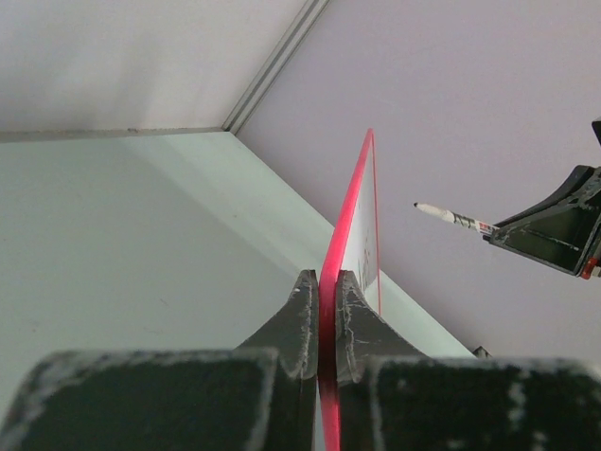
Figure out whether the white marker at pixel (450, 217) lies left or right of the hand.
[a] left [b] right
[b] right
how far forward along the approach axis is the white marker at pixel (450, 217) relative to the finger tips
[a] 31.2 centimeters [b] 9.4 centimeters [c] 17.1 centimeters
[c] 17.1 centimeters
